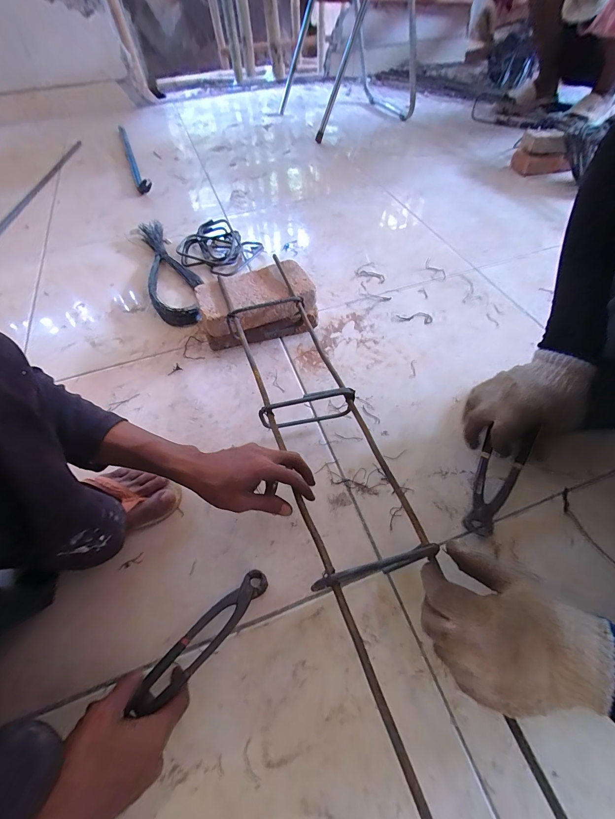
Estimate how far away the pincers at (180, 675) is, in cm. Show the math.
Opposite edges: (264, 574), (130, 718)
Actual size ≈ 21.8 cm
Size in pixels = sqrt((264 - 130)^2 + (718 - 574)^2) = 197 px
Focal length ≈ 320 px
Distance = focal length * actual size / size in pixels = 320 * 21.8 / 197 = 35.4 cm
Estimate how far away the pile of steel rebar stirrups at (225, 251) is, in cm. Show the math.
Opposite edges: (176, 252), (263, 246)
Actual size ≈ 21.9 cm
Size in pixels = sqrt((263 - 176)^2 + (252 - 246)^2) = 87 px
Distance = focal length * actual size / size in pixels = 320 * 21.9 / 87 = 80.6 cm
